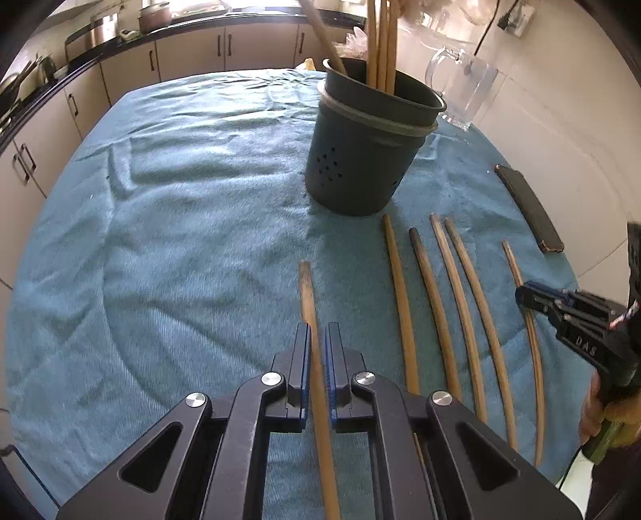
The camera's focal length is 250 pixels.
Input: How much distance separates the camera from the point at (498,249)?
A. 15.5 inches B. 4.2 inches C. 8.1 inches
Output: C
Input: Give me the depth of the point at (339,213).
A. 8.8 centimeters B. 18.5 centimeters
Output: B
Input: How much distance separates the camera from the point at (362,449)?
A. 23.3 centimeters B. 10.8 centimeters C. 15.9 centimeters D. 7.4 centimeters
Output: B
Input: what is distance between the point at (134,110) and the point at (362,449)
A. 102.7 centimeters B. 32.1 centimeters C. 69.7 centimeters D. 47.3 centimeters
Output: D
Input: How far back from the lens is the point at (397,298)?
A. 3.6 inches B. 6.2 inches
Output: B
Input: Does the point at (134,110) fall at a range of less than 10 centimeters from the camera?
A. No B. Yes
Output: A
